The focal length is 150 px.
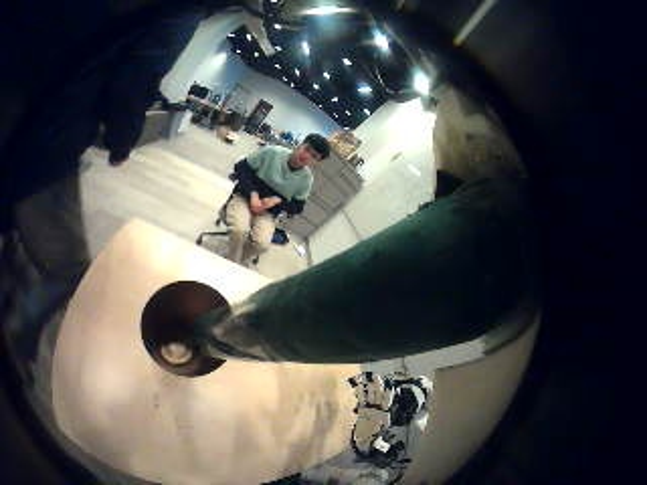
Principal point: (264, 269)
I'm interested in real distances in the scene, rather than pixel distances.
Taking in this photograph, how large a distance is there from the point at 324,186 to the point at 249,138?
439.6 cm

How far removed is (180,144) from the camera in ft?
6.968

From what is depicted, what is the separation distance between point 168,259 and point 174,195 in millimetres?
1611

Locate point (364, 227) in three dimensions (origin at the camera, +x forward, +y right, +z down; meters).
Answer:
(1.638, 1.220, -0.520)

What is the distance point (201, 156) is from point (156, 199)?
1705mm

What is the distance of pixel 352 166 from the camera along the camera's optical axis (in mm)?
1644

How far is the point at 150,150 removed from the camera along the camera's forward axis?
156.1cm

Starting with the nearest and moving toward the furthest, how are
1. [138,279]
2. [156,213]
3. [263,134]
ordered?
[138,279]
[156,213]
[263,134]

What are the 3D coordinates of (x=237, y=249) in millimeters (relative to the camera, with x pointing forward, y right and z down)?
(1099, -215, -145)

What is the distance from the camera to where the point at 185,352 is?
0.644 feet

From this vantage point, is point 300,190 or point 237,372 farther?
point 300,190

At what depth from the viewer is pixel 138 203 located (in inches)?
46.37

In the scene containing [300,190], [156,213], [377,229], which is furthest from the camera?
[377,229]

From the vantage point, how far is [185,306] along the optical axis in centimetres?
19.7

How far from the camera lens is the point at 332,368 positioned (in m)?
0.577

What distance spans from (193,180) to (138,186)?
79.4 centimetres

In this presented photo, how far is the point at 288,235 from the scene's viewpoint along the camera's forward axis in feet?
8.195

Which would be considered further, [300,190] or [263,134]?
[263,134]

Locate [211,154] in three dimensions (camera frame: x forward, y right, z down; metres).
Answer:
(2.596, -1.169, -2.427)

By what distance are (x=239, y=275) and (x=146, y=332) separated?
438 mm

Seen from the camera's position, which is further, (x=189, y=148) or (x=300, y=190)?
(x=189, y=148)

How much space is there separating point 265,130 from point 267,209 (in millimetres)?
5183

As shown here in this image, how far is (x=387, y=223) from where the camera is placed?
1.370 metres
